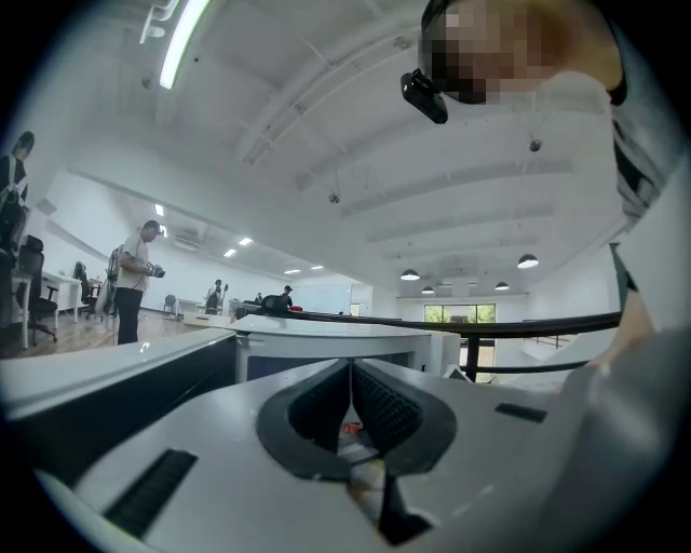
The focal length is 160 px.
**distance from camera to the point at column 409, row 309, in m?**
5.802m

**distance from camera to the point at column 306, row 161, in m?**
2.561m

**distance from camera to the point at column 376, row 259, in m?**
5.809m

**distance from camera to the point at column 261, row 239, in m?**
2.665m

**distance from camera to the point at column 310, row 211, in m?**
3.529m

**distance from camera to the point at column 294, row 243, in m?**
3.207m

